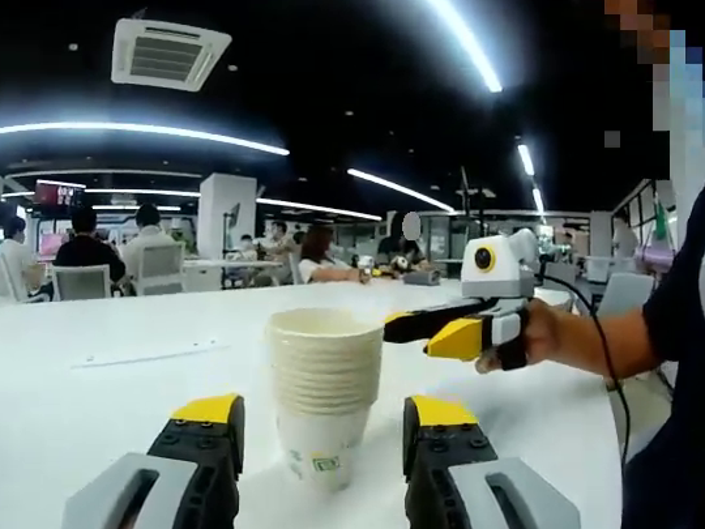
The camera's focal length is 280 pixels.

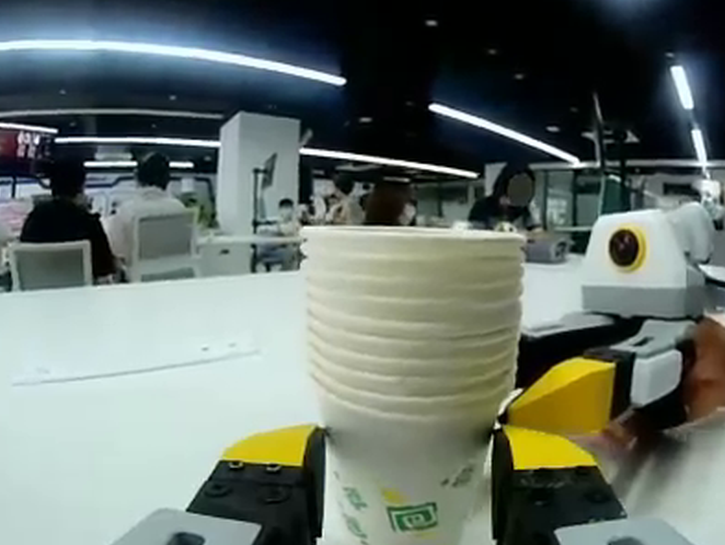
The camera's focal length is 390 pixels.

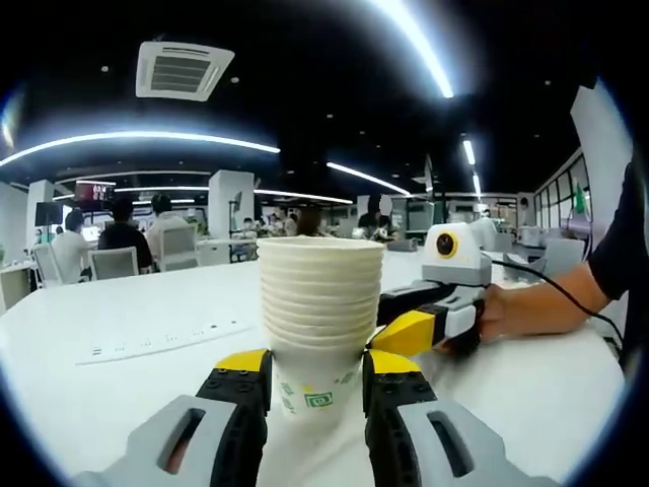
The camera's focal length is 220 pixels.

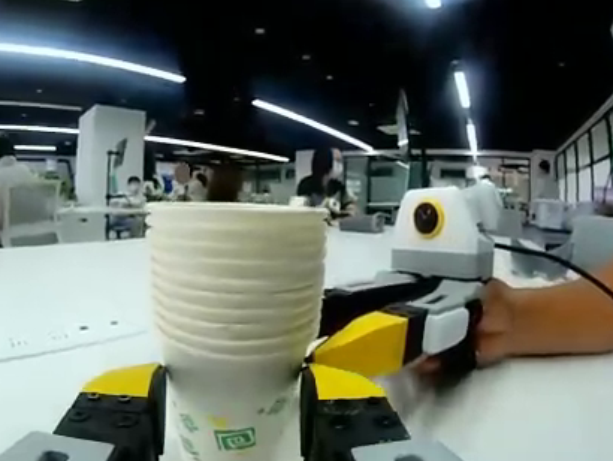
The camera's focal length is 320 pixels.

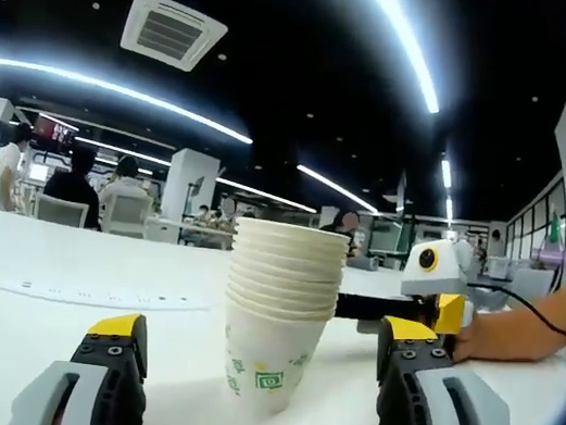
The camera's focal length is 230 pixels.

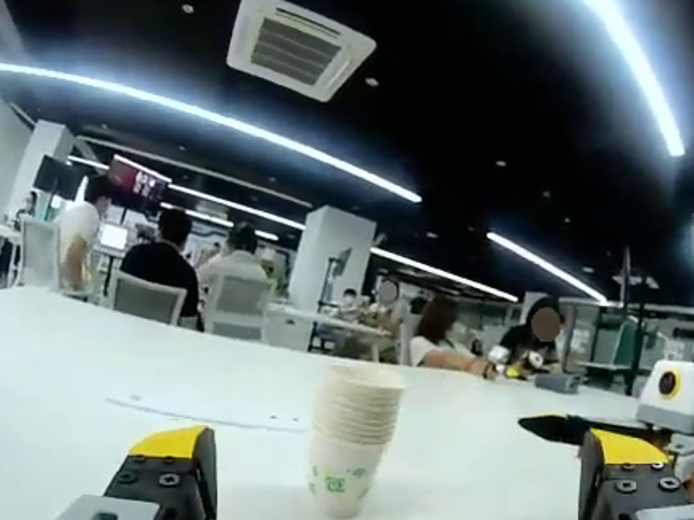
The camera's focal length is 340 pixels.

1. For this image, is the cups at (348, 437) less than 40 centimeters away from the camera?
Yes.
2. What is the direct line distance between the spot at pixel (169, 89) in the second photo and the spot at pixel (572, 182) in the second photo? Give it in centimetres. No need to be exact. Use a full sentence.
The real-world distance between the spot at pixel (169, 89) in the second photo and the spot at pixel (572, 182) in the second photo is approximately 568 centimeters.
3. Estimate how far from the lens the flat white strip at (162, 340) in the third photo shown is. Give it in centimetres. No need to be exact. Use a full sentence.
The flat white strip at (162, 340) in the third photo shown appears at a camera distance of 22 centimeters.
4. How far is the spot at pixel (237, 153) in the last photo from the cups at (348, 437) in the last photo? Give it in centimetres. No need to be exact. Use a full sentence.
The distance separating the spot at pixel (237, 153) in the last photo and the cups at (348, 437) in the last photo is roughly 524 centimeters.
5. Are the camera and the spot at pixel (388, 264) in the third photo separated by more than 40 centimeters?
Yes.
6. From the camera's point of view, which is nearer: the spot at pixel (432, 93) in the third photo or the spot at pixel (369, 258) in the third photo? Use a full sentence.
When the spot at pixel (432, 93) in the third photo and the spot at pixel (369, 258) in the third photo are compared by distance to the camera, the closer is the spot at pixel (369, 258) in the third photo.
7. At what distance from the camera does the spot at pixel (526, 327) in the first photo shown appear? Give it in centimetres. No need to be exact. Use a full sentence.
The spot at pixel (526, 327) in the first photo shown is at a depth of 23 centimeters.
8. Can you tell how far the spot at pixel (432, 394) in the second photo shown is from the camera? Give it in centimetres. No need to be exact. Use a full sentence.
The z-distance from the camera to the spot at pixel (432, 394) in the second photo shown is 10 centimeters.
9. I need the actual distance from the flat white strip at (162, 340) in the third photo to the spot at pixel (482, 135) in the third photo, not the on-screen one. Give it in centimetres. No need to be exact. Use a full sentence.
The vector from the flat white strip at (162, 340) in the third photo to the spot at pixel (482, 135) in the third photo has a length of 447 centimeters.
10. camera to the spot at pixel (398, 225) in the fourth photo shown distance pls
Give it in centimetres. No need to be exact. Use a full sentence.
From the lens, the spot at pixel (398, 225) in the fourth photo shown is about 24 centimeters away.
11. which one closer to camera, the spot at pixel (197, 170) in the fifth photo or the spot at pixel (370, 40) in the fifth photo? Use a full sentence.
Checking the spot at pixel (197, 170) in the fifth photo against the spot at pixel (370, 40) in the fifth photo, the one with less depth is the spot at pixel (370, 40) in the fifth photo.
